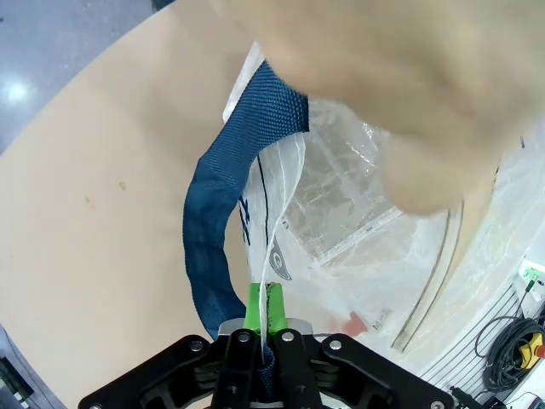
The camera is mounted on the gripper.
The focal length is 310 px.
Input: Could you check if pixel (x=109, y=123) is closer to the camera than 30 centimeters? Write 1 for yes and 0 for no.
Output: 0
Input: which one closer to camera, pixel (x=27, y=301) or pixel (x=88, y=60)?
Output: Pixel (x=27, y=301)
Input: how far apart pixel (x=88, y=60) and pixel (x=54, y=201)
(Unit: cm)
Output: 113.1 centimeters
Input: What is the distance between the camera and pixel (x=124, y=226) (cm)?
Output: 38.3 centimeters
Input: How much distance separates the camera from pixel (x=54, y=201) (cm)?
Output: 37.4 centimeters
